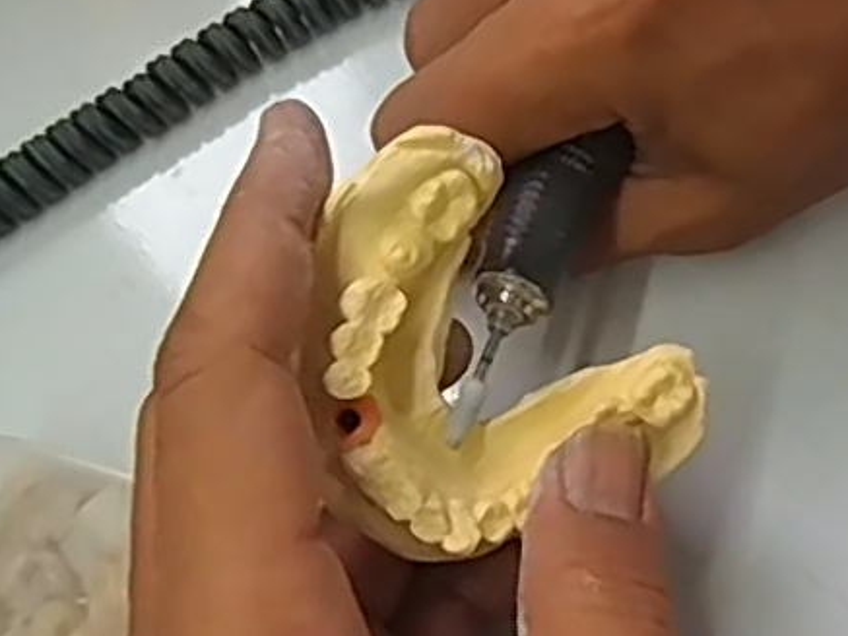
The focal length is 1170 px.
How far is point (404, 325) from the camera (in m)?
0.19
